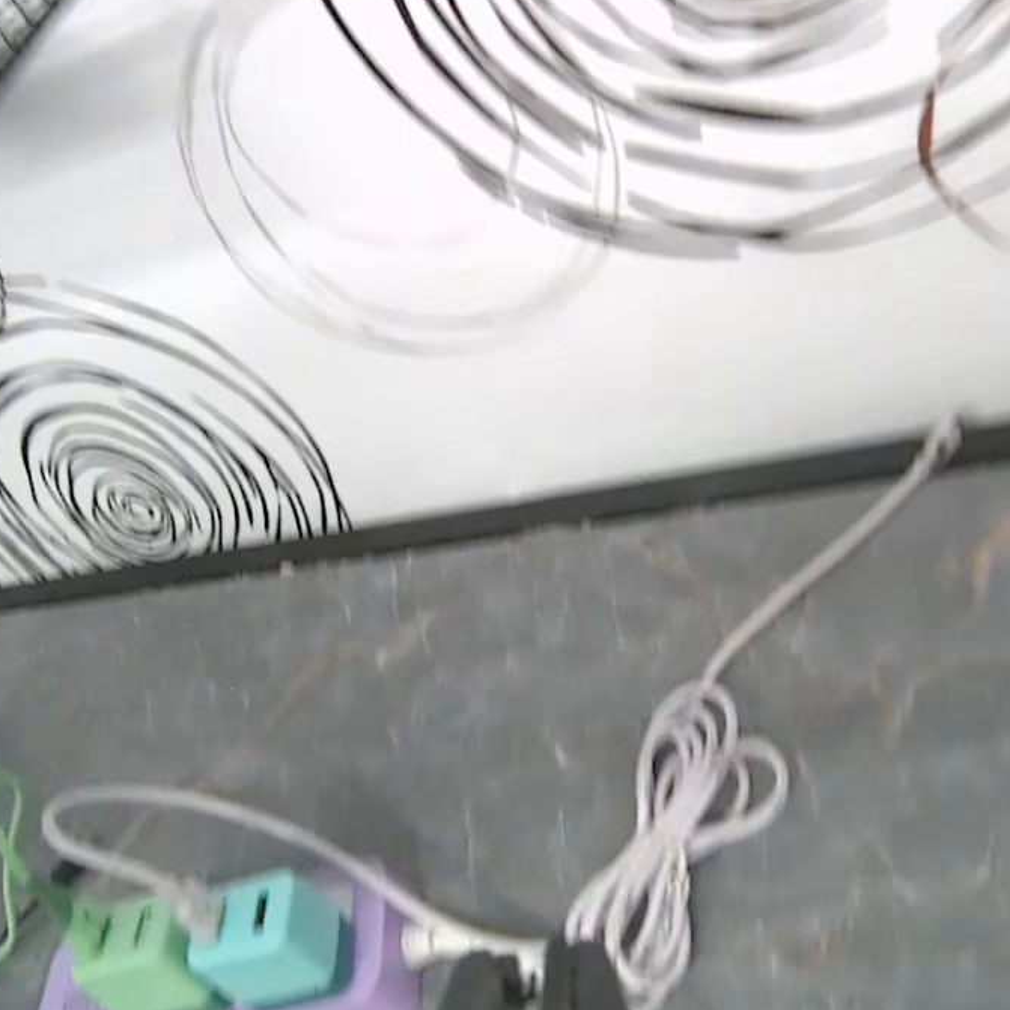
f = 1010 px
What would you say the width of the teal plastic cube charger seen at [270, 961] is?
4.3 centimetres
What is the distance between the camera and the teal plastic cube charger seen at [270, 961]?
34.1 centimetres
